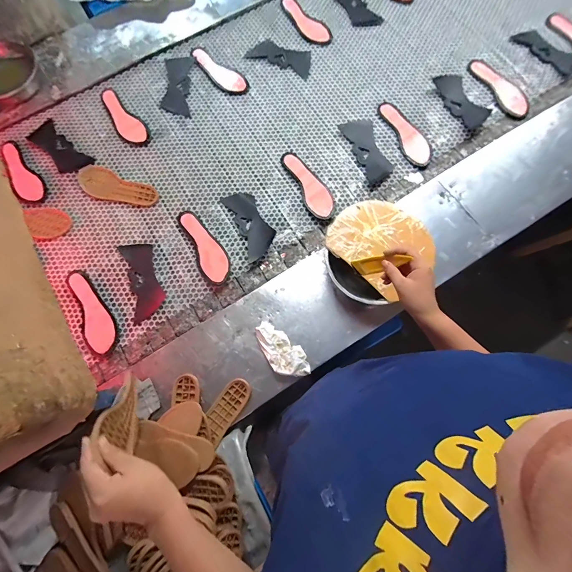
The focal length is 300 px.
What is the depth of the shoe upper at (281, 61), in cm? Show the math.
Endpoints: (247, 51), (309, 74)
True span ≈ 21.1 cm
Span in the image = √((309 − 247)² + (74 − 51)²) = 66 px
Distance from the camera = focal length × true span ÷ span in the image = 300 × 21.1 ÷ 66 = 95.9 cm
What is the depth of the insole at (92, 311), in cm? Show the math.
Endpoints: (78, 270), (105, 355)
True span ≈ 22.1 cm
Span in the image = √((105 − 78)² + (355 − 270)²) = 89 px
Distance from the camera = focal length × true span ÷ span in the image = 300 × 22.1 ÷ 89 = 74.5 cm
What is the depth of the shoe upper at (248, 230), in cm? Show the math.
Endpoints: (234, 193), (264, 256)
True span ≈ 18.5 cm
Span in the image = √((264 − 234)² + (256 − 193)²) = 70 px
Distance from the camera = focal length × true span ÷ span in the image = 300 × 18.5 ÷ 70 = 79.3 cm
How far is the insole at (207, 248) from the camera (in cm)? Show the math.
Endpoints: (186, 211), (222, 283)
True span ≈ 21.3 cm
Span in the image = √((222 − 186)² + (283 − 211)²) = 80 px
Distance from the camera = focal length × true span ÷ span in the image = 300 × 21.3 ÷ 80 = 79.9 cm
